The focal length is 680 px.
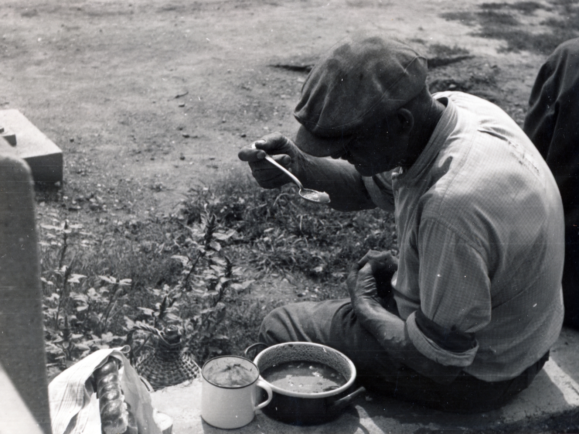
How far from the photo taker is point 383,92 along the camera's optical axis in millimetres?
2167

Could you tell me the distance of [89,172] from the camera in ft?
16.3

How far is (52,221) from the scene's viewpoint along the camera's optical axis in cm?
409

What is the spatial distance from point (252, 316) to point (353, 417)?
111cm

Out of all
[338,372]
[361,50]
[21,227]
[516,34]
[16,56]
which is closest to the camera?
[21,227]

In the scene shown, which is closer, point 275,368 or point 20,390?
point 20,390

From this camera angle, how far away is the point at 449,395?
2550 mm

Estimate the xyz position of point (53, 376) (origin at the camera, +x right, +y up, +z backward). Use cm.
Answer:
(-100, -67, -288)

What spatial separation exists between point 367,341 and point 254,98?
3.91 meters

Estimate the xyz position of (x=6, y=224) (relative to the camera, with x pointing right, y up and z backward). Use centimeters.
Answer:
(-51, -1, -122)

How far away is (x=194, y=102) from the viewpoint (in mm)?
6061

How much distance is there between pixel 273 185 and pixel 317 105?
665 millimetres

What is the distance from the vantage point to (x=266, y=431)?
2.47m

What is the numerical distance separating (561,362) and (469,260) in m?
1.22

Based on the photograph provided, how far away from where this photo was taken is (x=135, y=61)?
665 centimetres

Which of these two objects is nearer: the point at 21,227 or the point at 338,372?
the point at 21,227

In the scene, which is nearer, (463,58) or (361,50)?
(361,50)

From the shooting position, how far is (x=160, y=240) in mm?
4163

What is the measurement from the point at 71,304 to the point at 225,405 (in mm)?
1230

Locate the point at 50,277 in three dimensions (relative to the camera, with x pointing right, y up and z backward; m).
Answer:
(-1.20, -0.31, -3.42)

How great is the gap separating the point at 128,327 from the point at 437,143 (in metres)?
1.60

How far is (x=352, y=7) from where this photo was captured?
8.38 meters

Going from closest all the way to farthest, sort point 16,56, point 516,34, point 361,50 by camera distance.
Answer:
1. point 361,50
2. point 16,56
3. point 516,34
